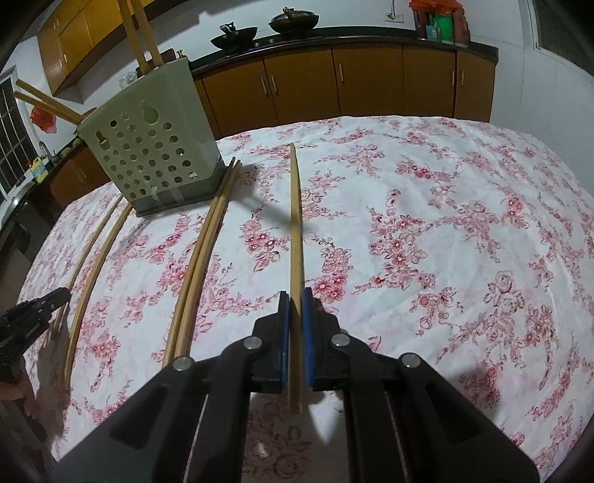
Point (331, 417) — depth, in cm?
8.6

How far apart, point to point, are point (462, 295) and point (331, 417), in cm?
10.2

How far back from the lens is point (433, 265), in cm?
12.8

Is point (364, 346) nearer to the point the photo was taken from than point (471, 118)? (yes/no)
Yes

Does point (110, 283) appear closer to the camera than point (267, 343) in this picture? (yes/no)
No

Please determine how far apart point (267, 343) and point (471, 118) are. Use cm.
182.7

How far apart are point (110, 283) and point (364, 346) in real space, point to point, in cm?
23.5

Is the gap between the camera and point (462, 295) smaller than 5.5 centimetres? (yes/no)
No

